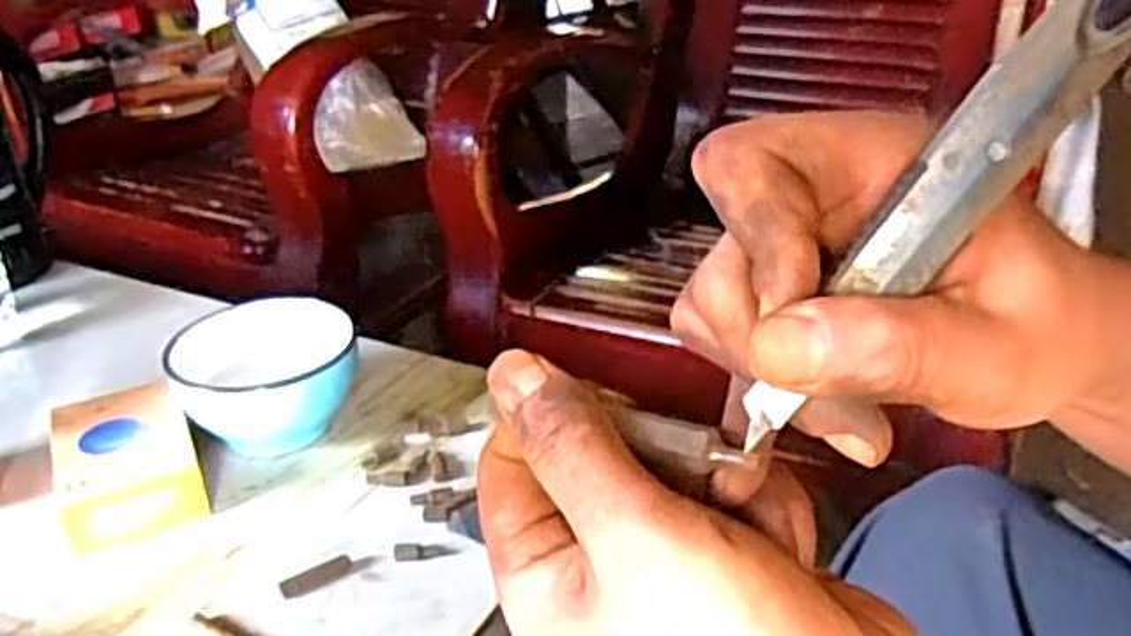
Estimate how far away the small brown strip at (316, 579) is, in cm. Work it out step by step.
Opposite edges: (280, 593), (352, 561)
Physical size ~ 4.9 cm
Apparent size = sqrt((352 - 280)**2 + (593 - 561)**2) = 79 px
Focal length ~ 1010 px
Depth = focal length * physical size / apparent size = 1010 * 4.9 / 79 = 62.6 cm
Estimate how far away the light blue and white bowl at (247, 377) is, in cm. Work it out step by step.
Opposite edges: (161, 365), (357, 365)
Physical size ~ 14.9 cm
Apparent size = 357 - 161 = 196 px
Depth = focal length * physical size / apparent size = 1010 * 14.9 / 196 = 76.8 cm
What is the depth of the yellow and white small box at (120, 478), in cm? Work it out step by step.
Opposite edges: (104, 395), (141, 540)
Physical size ~ 10.5 cm
Apparent size = sqrt((141 - 104)**2 + (540 - 395)**2) = 150 px
Depth = focal length * physical size / apparent size = 1010 * 10.5 / 150 = 70.7 cm
